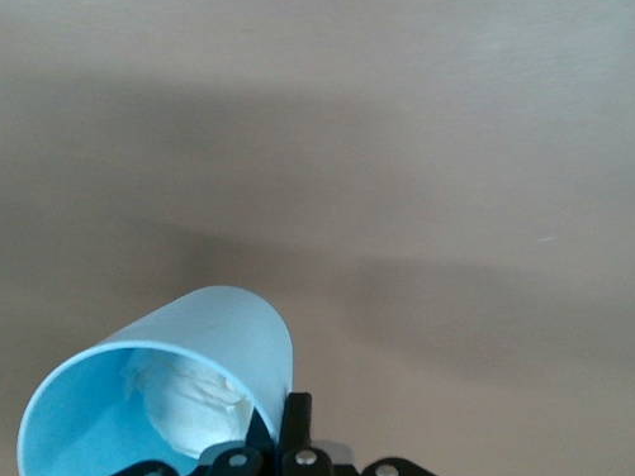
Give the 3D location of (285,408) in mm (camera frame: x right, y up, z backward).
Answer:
(-10, -51, -147)

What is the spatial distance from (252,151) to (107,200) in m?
0.10

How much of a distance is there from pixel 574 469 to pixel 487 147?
0.23 m

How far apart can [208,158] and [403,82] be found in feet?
0.39

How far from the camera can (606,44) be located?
0.799 ft

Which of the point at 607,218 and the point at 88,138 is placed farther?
the point at 88,138

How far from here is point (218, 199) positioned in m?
0.29

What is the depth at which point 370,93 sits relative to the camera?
0.869 ft

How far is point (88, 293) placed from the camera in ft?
1.08

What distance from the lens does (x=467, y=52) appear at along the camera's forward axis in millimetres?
252

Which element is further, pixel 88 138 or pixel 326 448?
pixel 326 448

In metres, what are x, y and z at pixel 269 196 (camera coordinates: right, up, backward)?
(-0.028, 0.024, -0.291)

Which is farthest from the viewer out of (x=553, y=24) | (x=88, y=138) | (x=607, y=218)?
(x=88, y=138)

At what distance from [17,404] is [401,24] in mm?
377

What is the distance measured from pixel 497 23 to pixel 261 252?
181 millimetres

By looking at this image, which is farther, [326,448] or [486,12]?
[326,448]

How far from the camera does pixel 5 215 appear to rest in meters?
0.32

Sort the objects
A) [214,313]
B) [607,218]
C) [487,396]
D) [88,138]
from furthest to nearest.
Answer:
[487,396] → [88,138] → [607,218] → [214,313]

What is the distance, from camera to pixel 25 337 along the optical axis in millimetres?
346

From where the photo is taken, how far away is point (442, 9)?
0.25 meters

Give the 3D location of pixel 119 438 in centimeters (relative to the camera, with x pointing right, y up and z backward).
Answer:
(-7.4, -7.5, -18.3)

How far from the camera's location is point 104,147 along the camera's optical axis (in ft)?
0.96

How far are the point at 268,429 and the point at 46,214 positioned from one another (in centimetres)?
25.0
